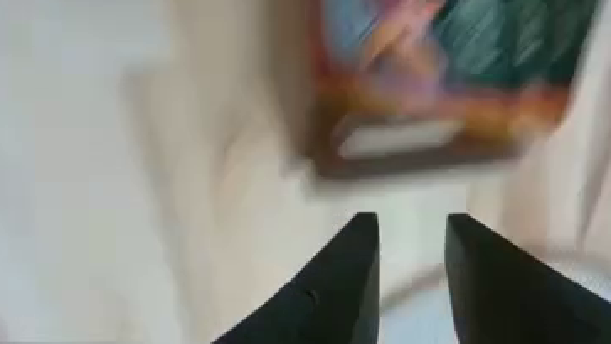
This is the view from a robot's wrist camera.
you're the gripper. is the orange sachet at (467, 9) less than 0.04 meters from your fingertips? no
